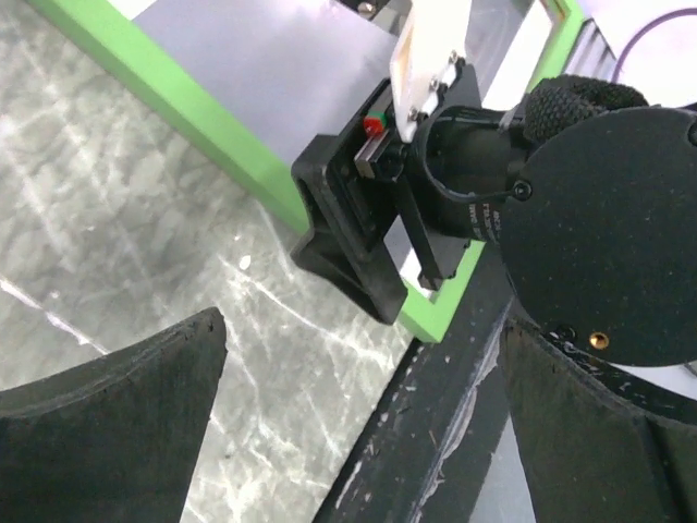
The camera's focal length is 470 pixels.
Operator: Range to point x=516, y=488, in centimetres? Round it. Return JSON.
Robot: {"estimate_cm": 39}
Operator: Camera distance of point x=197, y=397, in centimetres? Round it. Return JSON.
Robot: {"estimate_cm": 13}
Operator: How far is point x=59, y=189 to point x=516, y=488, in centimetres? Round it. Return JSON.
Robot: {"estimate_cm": 40}
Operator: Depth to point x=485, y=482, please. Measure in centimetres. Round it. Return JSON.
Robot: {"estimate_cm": 37}
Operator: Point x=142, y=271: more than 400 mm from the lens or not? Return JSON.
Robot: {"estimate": false}
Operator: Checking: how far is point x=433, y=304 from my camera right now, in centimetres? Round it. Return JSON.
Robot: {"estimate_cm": 35}
